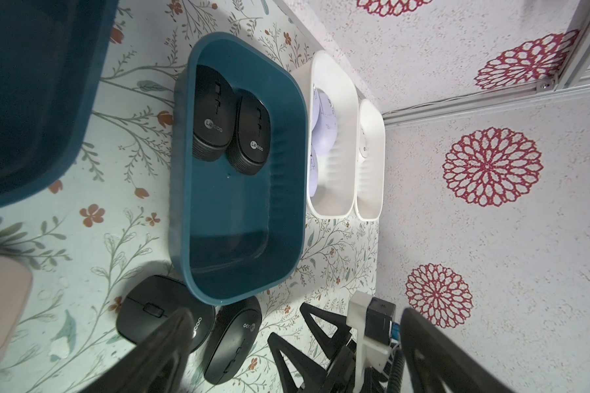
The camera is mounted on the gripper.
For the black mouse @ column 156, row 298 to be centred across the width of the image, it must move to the right.
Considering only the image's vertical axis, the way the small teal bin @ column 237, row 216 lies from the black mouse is up.
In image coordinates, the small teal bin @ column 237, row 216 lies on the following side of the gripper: left.
